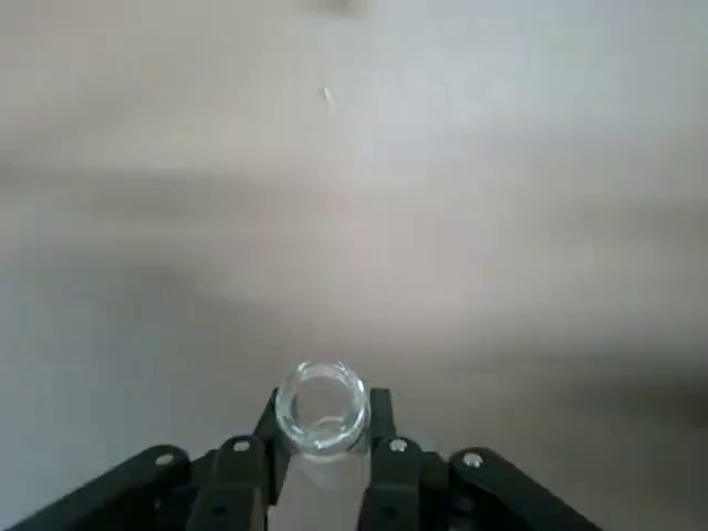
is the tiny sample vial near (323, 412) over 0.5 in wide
yes
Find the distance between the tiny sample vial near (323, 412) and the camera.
The estimated depth of the tiny sample vial near (323, 412) from the camera is 0.134 m.
